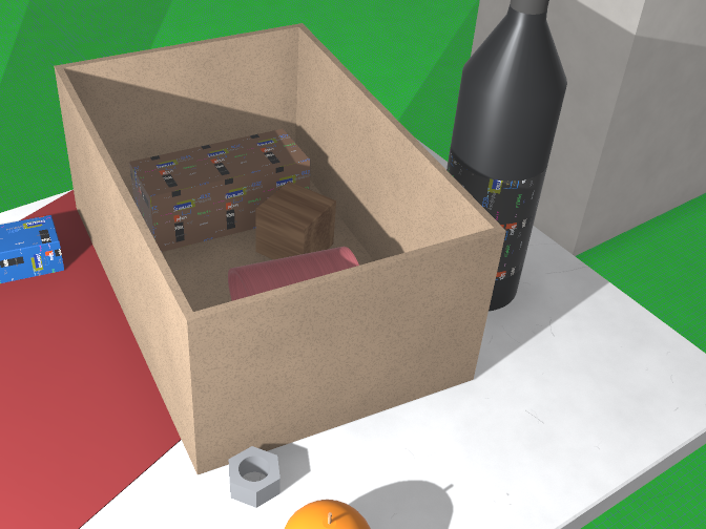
The distance from the camera to the box at pixel 214,186 is 91.8 cm.
By my estimate, the block at pixel 294,223 is 89.7 cm from the camera.
In this image, the depth of the nut at pixel 257,488 is roughly 71.0 cm.
